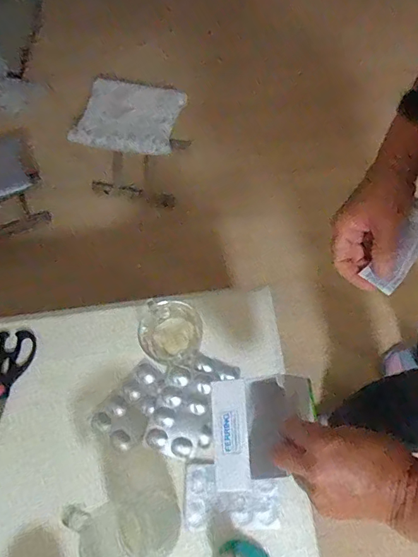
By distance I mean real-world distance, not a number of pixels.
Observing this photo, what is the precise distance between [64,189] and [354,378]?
113.1cm

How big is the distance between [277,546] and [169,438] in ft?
0.76

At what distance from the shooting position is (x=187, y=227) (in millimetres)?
1633

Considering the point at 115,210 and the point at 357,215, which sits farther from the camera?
the point at 115,210

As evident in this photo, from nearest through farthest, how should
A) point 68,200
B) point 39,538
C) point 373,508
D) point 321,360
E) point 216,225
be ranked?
1. point 373,508
2. point 39,538
3. point 321,360
4. point 68,200
5. point 216,225

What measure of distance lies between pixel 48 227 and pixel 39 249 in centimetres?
9.6

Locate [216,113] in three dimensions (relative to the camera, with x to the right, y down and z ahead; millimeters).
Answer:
(30, -566, 1422)

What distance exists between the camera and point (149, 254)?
1.68 meters

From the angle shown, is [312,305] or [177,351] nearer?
[177,351]

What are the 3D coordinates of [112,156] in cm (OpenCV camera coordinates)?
(-33.1, -43.0, 149.0)

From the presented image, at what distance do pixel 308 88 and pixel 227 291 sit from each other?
949 millimetres

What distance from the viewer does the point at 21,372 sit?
80.3 centimetres

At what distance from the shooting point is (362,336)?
1.26m

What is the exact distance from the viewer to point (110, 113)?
4.296 feet

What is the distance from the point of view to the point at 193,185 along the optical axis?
5.092 ft

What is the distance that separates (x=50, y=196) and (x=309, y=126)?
3.095ft

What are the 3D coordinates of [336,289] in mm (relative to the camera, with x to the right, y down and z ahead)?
(429, 35, 1382)

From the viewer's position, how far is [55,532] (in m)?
0.68

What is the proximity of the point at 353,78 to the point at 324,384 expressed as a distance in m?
1.07

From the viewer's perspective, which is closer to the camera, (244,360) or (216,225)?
(244,360)

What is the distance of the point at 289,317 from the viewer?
1.36 metres

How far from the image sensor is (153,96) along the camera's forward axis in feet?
4.37

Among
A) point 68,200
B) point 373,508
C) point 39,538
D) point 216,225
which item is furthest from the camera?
point 216,225
